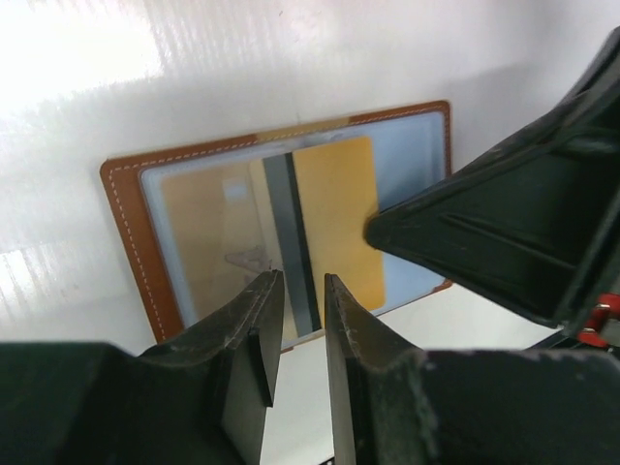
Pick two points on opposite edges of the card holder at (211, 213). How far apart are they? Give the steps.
Real size ≈ 9.4 cm
Opposite edges: (273, 131), (309, 332)
Size in pixels = sqrt((309 - 273)^2 + (332 - 131)^2) = 204 px
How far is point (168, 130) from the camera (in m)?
0.140
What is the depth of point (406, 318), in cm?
21.6
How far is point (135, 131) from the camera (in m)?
0.136
